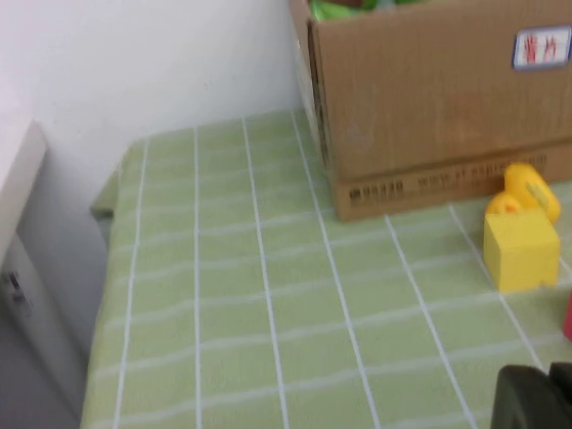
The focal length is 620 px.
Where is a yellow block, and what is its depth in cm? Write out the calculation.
Position in the image: (521, 241)
Edges: (517, 213), (527, 289)
Size in the image = sqrt((527 - 517)^2 + (289 - 213)^2) = 77 px
Real size: about 5.1 cm
Distance = focal length * real size / size in the image = 620 * 5.1 / 77 = 41.1 cm
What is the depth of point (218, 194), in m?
0.564
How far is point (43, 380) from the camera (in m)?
0.822
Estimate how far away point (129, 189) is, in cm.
59.4
